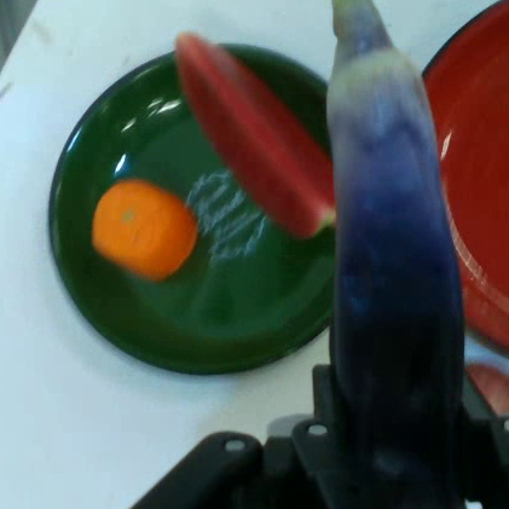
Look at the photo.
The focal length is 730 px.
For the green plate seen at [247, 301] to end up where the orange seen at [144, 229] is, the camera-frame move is 63mm to the left, 46mm up and 31mm back.
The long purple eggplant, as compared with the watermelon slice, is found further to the right in the image.
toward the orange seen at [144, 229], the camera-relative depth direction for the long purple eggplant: farther
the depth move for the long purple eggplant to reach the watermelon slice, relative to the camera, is farther
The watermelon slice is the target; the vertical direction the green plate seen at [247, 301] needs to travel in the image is up.
